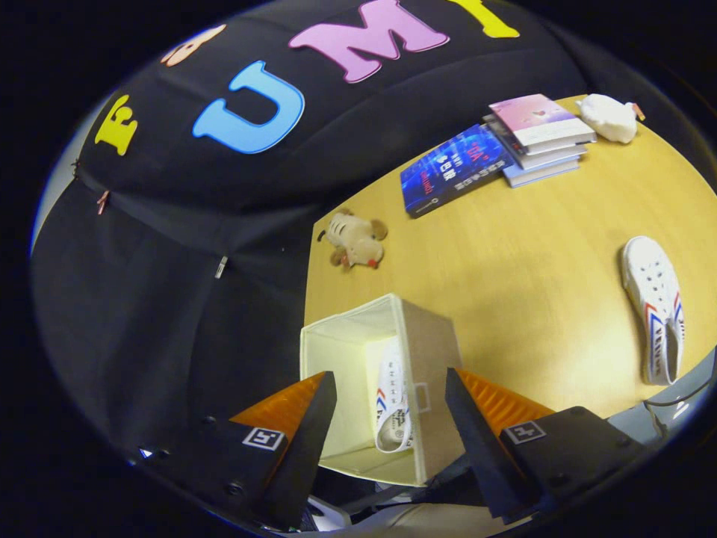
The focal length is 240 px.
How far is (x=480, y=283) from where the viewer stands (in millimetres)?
375

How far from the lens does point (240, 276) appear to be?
103.0 cm

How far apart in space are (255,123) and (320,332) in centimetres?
68.9

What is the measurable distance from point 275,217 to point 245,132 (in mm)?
457

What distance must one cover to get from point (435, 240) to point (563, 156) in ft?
1.13

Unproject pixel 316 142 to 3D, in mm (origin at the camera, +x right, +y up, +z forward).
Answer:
(-143, 444, 655)

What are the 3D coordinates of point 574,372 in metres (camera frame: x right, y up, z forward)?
(0.283, -0.159, 0.202)

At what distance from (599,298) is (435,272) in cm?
30.5

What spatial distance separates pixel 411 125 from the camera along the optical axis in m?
0.59

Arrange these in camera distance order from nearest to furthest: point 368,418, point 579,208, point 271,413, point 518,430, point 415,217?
point 518,430
point 271,413
point 579,208
point 368,418
point 415,217

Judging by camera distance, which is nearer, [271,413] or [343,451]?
[271,413]

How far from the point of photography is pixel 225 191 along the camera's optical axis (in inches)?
31.72

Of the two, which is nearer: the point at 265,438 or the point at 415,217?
the point at 265,438

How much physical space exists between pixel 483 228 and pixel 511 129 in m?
0.25

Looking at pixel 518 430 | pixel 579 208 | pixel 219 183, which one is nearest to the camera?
pixel 518 430

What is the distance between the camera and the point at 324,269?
0.75m

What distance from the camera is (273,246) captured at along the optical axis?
3.663 ft

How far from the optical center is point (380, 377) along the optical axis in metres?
0.40

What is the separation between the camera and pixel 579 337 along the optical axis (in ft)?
0.72

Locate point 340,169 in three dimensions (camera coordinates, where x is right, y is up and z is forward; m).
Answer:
(-0.068, 0.381, 0.766)

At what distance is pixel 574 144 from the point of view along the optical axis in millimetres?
250

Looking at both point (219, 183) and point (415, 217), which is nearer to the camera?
point (415, 217)

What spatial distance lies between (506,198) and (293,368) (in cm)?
102.8
